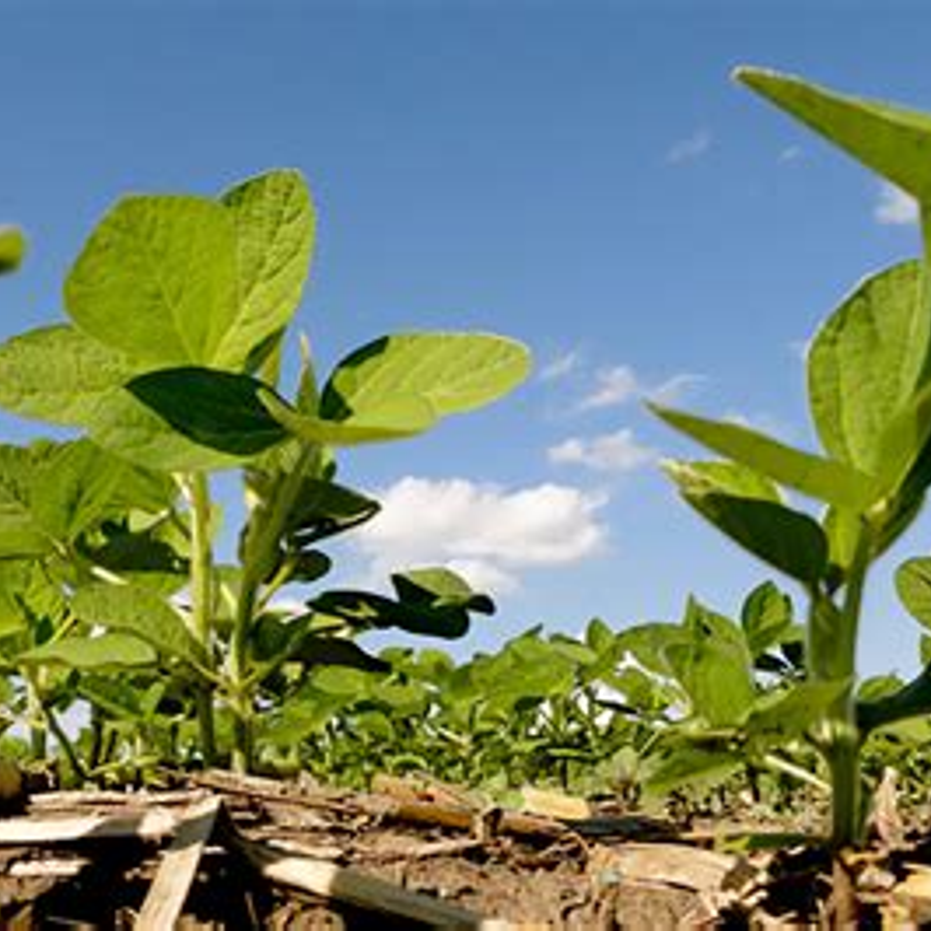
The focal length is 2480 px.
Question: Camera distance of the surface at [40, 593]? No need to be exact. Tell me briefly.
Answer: Maybe 31 inches.

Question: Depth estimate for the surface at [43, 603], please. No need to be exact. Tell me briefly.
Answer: Somewhere near 31 inches.

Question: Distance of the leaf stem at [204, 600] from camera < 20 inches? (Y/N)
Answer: N

